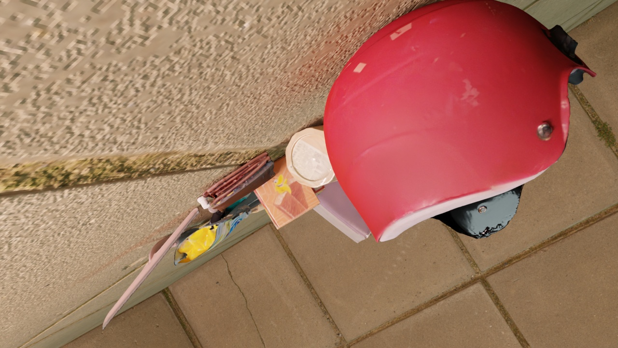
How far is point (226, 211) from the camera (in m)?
0.850
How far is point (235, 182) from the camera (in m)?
0.603
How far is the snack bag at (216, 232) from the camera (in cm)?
77.2
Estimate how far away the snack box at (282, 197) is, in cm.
73.2
